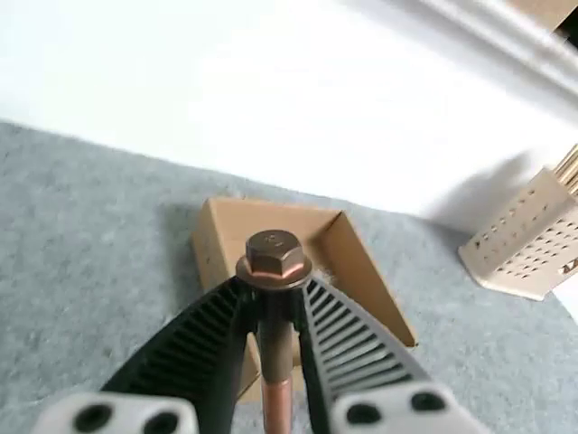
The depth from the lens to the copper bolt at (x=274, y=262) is 0.106 m.
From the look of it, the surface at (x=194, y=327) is 0.101 m from the camera.
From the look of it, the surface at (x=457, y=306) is 0.489 m from the camera.
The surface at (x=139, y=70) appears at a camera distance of 0.362 m.
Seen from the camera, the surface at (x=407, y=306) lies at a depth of 0.446 m.
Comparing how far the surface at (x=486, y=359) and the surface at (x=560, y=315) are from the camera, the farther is the surface at (x=560, y=315).
